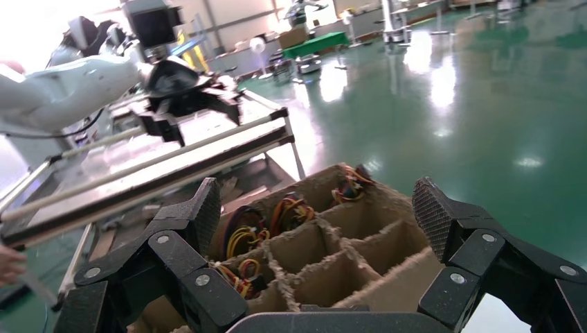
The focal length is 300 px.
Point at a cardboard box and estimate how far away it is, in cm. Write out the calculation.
Pixel: (292, 37)
Edge pixels: (279, 43), (305, 32)
Size in pixels = sqrt((305 - 279)**2 + (43 - 32)**2) = 28 px
True size ~ 54.4 cm
Depth = focal length * true size / size in pixels = 300 * 54.4 / 28 = 582.9 cm
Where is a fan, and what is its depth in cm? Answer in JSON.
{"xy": [257, 43], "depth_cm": 665.9}
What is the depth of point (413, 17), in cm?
710.0
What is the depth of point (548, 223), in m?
1.642
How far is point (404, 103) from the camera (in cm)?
355.5
